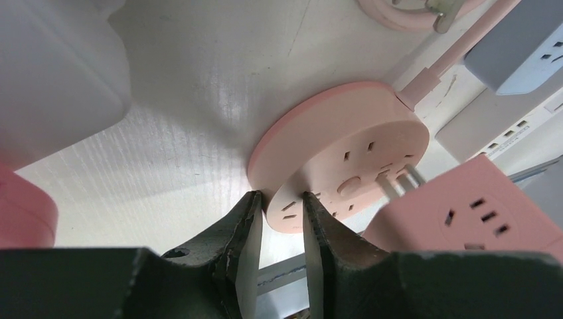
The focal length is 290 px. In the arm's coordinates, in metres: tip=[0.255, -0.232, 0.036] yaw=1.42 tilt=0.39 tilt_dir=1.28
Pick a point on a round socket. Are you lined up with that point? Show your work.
Round socket: at (332, 133)
Where the gripper would land: (282, 198)
Offset right in the image: about 0.023 m
Offset up in the image: about 0.039 m
Image right, in the arm's axes = (cos(yaw), sin(yaw)) = (cos(1.42), sin(1.42)) = (0.150, 0.989)
Image up, in the arm's axes = (-sin(yaw), cos(yaw)) = (-0.989, 0.150)
Move = offset right * image right + offset up * image up = 0.023 * (0.150, 0.989) + 0.039 * (-0.989, 0.150) = (-0.035, 0.029) m
New position = tip + move = (0.255, -0.232) + (-0.035, 0.029) = (0.220, -0.203) m
Distance to move = sqrt((-0.035)^2 + 0.029^2) = 0.045 m
Lined up (within 0.02 m)? 0.045 >= 0.02, so no
